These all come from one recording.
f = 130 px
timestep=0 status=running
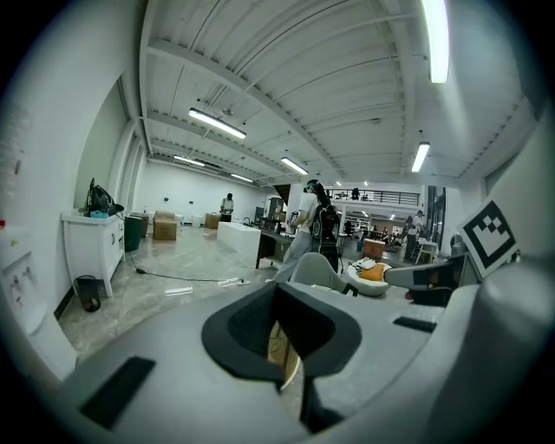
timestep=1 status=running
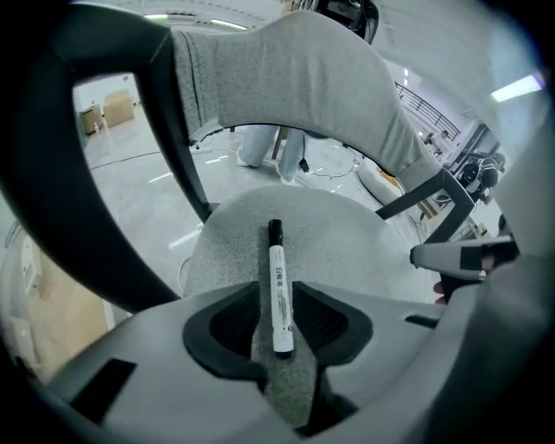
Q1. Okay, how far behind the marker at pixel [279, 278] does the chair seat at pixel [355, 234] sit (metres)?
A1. 0.09 meters

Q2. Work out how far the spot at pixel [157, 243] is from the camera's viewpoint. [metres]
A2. 0.49 meters

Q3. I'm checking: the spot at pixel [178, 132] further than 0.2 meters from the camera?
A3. nope

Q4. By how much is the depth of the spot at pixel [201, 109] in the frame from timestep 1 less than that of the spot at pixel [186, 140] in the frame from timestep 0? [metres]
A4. 3.05 meters

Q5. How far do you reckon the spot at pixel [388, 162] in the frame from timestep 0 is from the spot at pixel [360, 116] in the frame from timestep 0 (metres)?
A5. 1.93 meters

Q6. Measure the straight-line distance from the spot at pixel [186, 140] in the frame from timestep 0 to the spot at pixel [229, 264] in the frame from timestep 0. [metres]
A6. 3.80 meters

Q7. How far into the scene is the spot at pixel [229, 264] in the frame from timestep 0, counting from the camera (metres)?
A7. 2.33 meters

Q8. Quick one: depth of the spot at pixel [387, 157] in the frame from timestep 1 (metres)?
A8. 0.25 meters

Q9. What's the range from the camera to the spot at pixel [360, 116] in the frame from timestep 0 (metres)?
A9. 1.62 meters

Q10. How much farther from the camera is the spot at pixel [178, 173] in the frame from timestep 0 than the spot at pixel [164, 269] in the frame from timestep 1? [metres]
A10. 3.75 meters

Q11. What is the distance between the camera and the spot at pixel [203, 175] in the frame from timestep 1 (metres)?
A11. 0.82 meters

